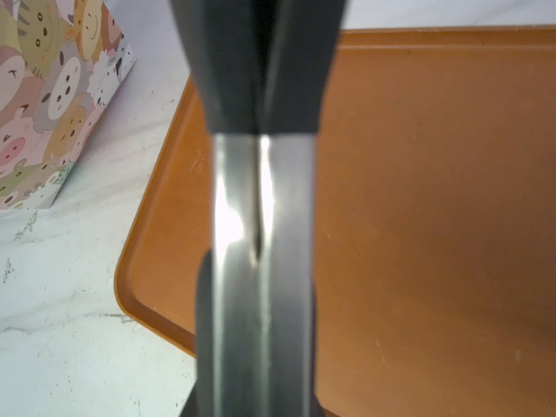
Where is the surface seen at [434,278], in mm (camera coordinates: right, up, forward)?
(97, -41, 200)

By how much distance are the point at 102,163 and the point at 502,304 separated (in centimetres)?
37.7

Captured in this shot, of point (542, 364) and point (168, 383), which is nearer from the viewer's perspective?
point (542, 364)

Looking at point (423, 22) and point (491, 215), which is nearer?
point (491, 215)

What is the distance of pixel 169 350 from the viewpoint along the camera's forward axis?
0.813ft

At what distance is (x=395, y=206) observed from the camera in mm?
219

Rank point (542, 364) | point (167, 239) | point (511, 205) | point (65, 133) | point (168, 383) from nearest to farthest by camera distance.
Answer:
1. point (542, 364)
2. point (511, 205)
3. point (168, 383)
4. point (167, 239)
5. point (65, 133)

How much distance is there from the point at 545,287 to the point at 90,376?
0.347 metres

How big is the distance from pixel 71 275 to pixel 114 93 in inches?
7.96

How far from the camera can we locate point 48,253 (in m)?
0.328

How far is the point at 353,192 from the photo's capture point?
0.230 meters

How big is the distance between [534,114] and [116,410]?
37.2 cm

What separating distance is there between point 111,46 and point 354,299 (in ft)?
1.114

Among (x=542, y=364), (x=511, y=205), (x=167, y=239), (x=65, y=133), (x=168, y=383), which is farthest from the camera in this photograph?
(x=65, y=133)

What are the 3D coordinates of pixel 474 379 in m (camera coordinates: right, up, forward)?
(0.108, -0.090, 0.181)

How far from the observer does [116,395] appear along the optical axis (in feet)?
0.828

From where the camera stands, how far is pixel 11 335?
313 millimetres

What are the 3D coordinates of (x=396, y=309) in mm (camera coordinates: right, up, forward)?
(74, -60, 202)

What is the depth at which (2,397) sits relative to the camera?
293 mm

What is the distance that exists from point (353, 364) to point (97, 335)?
0.233 m

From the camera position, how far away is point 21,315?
0.317 metres

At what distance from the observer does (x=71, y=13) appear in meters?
0.263

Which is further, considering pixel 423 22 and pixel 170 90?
pixel 170 90
